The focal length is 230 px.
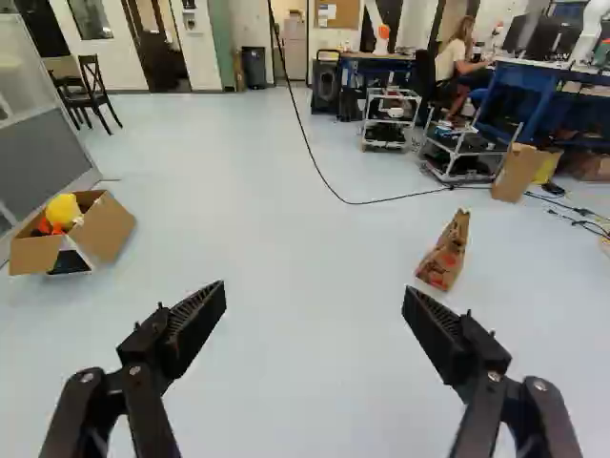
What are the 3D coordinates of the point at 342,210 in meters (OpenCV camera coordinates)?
(0.246, -0.228, 1.860)

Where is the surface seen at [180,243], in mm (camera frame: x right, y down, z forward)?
(-880, 37, 1514)

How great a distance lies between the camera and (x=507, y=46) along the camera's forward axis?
281.2 cm

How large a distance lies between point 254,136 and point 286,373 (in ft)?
10.147

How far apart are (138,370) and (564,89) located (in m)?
3.009

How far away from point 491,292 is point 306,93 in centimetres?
606.5

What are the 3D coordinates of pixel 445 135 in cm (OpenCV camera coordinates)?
(134.4, -104.1, 227.9)

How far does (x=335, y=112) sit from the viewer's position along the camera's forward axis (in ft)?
14.315

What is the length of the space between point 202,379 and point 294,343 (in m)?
0.388

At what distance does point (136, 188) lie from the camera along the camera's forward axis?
2.047 m

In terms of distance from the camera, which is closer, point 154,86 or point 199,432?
point 199,432

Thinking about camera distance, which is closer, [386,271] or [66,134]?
[386,271]

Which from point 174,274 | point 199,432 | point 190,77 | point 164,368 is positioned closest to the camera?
point 164,368

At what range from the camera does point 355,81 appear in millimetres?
4191

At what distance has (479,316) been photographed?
44.31 inches

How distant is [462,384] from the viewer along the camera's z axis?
110 millimetres

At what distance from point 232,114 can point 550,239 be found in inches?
183.70

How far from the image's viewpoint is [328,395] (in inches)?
34.23

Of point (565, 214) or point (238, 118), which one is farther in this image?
point (238, 118)

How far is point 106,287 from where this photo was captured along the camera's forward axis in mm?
1232

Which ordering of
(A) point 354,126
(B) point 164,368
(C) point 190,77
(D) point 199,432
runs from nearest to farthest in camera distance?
(B) point 164,368 → (D) point 199,432 → (A) point 354,126 → (C) point 190,77

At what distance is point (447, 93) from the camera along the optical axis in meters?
3.058

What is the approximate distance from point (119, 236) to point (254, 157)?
1599 millimetres
